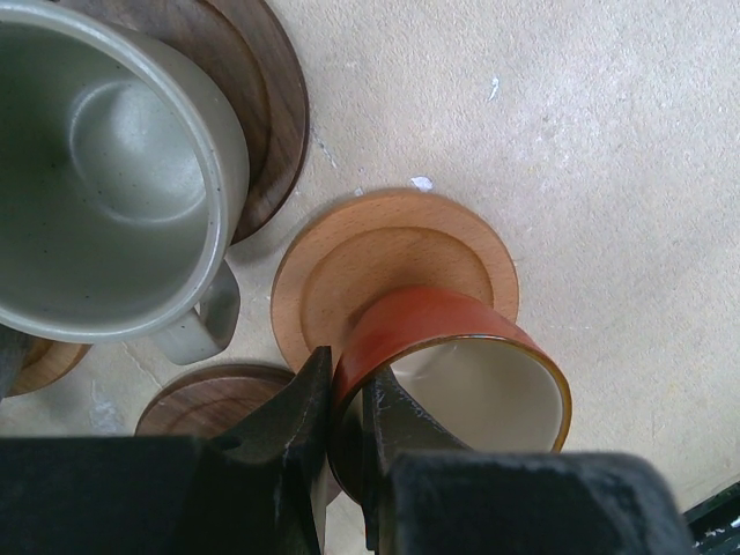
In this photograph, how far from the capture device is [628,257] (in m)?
0.169

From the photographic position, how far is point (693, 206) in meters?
0.162

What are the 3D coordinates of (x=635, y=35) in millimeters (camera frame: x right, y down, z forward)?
(80, -75, 136)

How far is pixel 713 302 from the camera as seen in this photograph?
180 mm

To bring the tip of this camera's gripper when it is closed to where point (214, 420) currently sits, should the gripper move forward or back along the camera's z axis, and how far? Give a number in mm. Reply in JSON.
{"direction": "forward", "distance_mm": 29}

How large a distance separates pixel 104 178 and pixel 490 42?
124 millimetres

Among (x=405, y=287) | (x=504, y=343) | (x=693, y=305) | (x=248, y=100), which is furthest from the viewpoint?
(x=693, y=305)

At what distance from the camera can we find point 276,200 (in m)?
0.143

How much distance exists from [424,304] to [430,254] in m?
0.031

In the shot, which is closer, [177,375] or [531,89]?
[531,89]

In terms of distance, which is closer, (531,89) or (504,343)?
(504,343)

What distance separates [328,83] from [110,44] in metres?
0.070

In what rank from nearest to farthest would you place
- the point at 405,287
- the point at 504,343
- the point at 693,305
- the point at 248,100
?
the point at 504,343
the point at 248,100
the point at 405,287
the point at 693,305

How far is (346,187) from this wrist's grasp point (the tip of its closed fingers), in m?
0.056

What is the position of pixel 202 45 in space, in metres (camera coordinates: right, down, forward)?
(-0.048, -0.065, 0.123)

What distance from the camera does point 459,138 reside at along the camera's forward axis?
5.72 inches

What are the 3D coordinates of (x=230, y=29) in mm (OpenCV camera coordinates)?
(-40, -69, 122)

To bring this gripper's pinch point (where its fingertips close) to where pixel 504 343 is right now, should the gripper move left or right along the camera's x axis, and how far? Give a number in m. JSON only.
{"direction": "right", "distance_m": 0.039}

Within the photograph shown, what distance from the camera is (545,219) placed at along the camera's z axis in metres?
0.159

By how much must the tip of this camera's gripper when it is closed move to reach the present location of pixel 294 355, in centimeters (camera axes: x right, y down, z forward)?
(-2.2, 0.3, 2.0)

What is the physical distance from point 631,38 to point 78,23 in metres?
0.146

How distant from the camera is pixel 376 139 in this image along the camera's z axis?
0.470ft

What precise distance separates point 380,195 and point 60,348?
0.126m

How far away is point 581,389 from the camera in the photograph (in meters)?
0.194

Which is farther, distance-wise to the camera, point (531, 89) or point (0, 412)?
point (0, 412)

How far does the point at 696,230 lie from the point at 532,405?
0.100 metres

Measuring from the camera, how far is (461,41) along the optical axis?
0.133m
